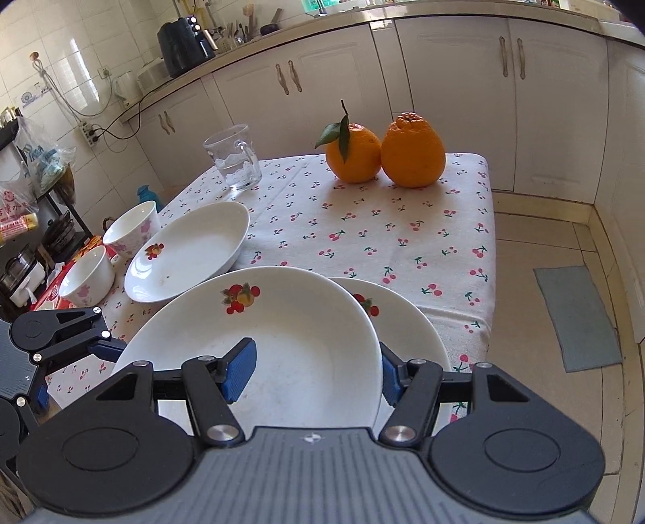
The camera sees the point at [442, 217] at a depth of 295 millimetres.
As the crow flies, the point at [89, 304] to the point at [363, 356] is 420 millimetres.
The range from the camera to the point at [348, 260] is 288 millimetres.
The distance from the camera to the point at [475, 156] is 365 millimetres.
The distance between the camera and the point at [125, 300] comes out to 358 millimetres.
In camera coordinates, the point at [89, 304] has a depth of 355 millimetres.
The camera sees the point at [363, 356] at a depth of 126 millimetres.
